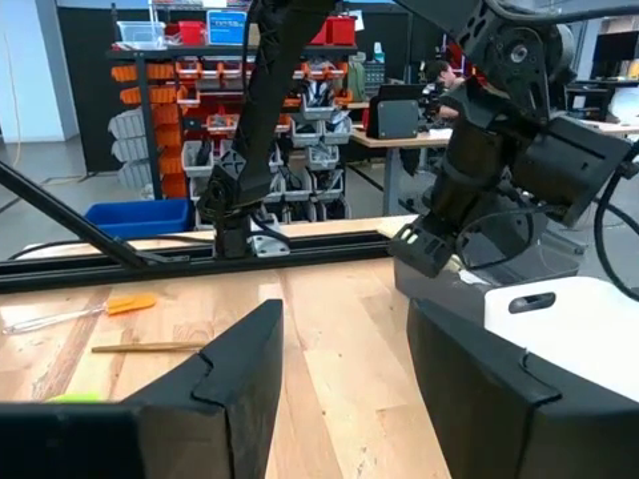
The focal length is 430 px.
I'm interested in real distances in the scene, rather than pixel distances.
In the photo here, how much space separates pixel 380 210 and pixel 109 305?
8.842 feet

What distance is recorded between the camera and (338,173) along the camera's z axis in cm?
230.5

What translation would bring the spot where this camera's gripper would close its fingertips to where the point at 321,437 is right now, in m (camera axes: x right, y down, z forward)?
(-0.005, 0.144, 0.245)

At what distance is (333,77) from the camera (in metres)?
2.157

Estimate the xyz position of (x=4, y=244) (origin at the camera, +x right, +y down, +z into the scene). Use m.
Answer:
(-2.034, 0.030, 2.687)

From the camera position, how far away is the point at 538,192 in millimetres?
364

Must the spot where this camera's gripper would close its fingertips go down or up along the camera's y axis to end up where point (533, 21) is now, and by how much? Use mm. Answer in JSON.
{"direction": "up", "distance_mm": 179}

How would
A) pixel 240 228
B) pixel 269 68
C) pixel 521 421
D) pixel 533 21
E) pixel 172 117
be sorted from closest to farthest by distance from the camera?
pixel 521 421
pixel 533 21
pixel 269 68
pixel 240 228
pixel 172 117

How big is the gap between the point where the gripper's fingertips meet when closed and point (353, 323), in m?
0.411

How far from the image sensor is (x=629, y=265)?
101.87 inches

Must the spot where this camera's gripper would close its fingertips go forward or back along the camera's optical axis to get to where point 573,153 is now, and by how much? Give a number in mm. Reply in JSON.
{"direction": "forward", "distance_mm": 233}

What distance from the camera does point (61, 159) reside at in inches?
169.28

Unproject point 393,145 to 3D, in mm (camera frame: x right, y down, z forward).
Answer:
(369, -472, 2194)

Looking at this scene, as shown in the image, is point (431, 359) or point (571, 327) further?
point (571, 327)

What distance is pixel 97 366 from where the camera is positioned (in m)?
0.434

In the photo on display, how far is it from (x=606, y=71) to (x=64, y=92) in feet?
19.250

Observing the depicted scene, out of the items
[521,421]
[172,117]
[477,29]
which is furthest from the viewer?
[172,117]

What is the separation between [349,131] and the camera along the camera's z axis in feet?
7.259

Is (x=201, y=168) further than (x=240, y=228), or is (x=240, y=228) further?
(x=201, y=168)

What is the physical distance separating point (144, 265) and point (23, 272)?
17.8cm

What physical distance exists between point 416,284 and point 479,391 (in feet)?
1.615

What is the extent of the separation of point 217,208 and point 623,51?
5.399 metres

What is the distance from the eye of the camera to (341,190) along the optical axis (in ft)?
7.686

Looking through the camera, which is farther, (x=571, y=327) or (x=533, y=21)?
(x=571, y=327)

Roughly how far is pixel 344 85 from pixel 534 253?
191.7cm

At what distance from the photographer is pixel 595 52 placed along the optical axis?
4.750 metres

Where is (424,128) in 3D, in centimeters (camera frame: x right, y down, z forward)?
(57.3, -61.3, 240.7)
